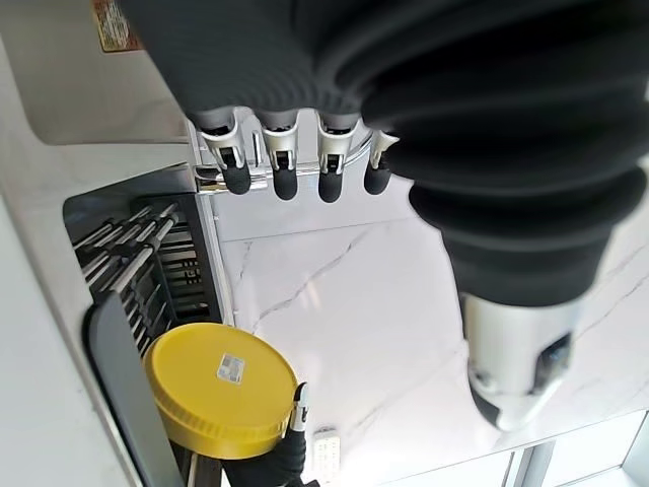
A string stretched from the spot at <38, 314> to the spot at <192, 401> would measure 23.1 cm.
Measured from the camera, the spot at <38, 314> is 10.7 cm away.
The image puts the spot at <510, 180> at a depth of 5.2 cm.
As the crow flies, the spot at <439, 302> to the spot at <16, 256> is 78.8 cm.
The spot at <284, 285> sits 67.7 cm from the camera.
